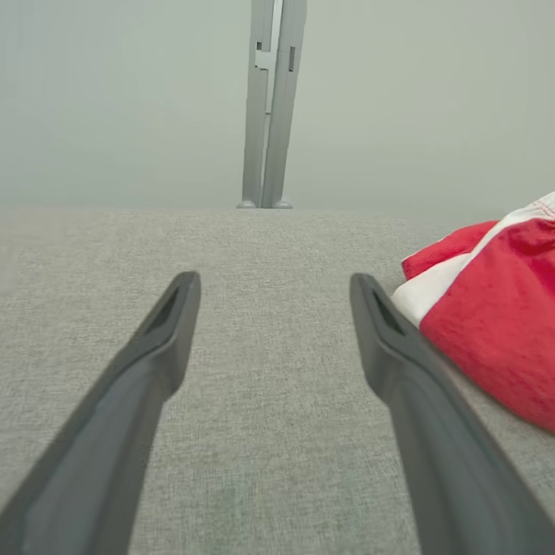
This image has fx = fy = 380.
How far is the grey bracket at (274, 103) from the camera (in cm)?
63.9
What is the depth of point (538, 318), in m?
0.20
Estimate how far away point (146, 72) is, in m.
0.57
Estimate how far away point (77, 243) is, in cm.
30.4
